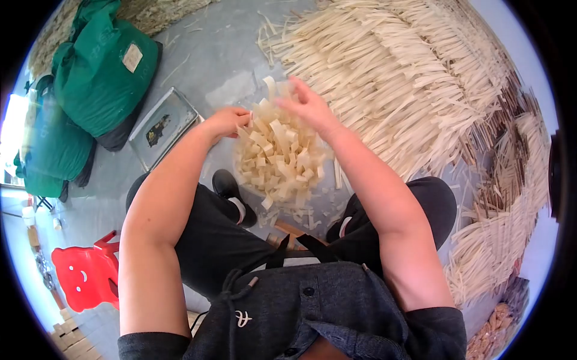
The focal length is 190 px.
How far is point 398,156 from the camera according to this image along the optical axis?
26.50 inches

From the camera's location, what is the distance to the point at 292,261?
333 mm

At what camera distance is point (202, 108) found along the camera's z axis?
0.761 metres

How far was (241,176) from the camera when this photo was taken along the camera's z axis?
0.379 meters

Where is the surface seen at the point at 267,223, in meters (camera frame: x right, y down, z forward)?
(-0.058, 0.185, 0.710)

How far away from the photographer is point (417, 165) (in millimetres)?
659

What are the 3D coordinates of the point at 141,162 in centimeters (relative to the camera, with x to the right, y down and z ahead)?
(-60.6, -6.1, 62.0)

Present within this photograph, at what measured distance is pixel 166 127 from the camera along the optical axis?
25.09 inches

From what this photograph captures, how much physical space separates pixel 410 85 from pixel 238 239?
2.715 ft

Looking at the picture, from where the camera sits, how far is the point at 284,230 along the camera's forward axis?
27.58 inches

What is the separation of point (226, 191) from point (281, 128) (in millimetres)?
375

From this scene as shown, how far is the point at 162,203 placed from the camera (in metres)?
0.204

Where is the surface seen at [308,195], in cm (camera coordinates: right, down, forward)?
(4.9, 3.6, 34.9)

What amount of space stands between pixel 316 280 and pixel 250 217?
1.620 feet

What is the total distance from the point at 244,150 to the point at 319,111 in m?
0.184

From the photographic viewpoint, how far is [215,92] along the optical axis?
75.7 centimetres
